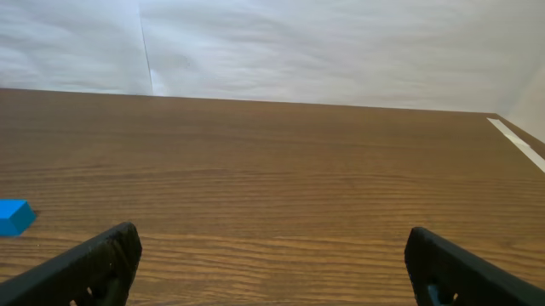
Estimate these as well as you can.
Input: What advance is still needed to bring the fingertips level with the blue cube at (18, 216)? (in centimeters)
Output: 14.4 cm more.
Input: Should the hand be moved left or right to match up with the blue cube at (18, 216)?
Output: Confirmed: left.
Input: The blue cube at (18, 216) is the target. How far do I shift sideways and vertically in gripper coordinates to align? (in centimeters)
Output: Move 26.4 cm to the left and 11.6 cm down.
